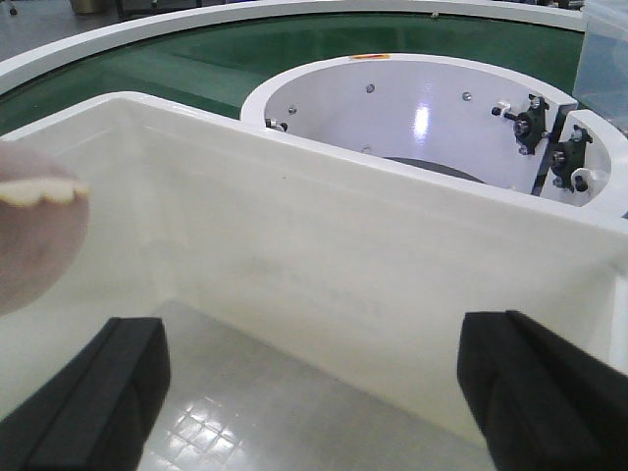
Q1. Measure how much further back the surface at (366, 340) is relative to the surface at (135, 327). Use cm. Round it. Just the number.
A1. 27

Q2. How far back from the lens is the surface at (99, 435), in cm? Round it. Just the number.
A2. 7

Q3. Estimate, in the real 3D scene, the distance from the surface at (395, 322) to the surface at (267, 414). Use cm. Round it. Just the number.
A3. 13

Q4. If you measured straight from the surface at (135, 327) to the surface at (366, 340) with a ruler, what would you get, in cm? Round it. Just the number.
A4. 29

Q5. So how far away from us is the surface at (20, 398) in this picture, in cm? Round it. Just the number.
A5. 32

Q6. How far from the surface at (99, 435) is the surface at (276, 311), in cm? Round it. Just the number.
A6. 34

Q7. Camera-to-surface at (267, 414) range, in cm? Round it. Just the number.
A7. 38

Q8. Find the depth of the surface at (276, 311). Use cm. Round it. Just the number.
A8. 41

